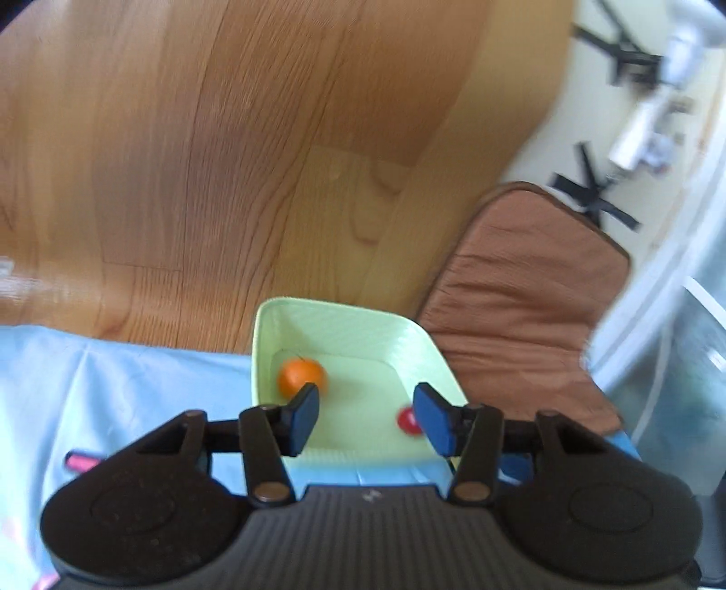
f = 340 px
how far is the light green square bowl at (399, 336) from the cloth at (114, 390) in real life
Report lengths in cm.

about 27.9 cm

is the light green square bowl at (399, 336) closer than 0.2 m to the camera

nope

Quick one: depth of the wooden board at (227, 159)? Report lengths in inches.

about 9.1 in

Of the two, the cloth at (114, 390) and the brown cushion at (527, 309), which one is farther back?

the brown cushion

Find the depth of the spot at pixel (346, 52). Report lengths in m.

about 0.182 m

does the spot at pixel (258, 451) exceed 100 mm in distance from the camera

nope

